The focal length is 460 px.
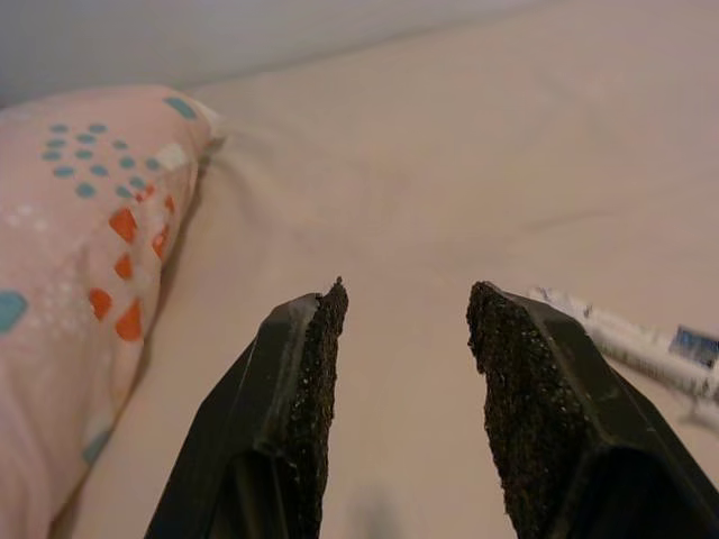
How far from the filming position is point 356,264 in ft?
1.37

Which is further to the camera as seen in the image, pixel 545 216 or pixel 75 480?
pixel 545 216

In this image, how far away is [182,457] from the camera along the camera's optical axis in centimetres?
6.2

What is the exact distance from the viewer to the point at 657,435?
0.06m

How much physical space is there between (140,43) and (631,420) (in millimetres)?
994

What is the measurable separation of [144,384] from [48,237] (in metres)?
0.13

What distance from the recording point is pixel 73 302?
1.026 feet

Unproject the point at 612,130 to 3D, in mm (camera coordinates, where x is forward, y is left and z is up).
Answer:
(496, -277, 146)

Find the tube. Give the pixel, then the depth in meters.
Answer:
[628,338], 0.295 meters

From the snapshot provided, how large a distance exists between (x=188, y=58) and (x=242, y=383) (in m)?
0.94

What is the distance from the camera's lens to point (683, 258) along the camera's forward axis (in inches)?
13.68

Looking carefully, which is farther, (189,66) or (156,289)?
(189,66)

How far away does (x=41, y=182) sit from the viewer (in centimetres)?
34.9

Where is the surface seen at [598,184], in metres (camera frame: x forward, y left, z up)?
(0.433, -0.228, 0.076)

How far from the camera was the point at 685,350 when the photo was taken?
0.28 meters

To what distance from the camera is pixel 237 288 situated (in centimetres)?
43.0

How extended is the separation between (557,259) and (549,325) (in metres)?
0.32

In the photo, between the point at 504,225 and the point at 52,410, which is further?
the point at 504,225
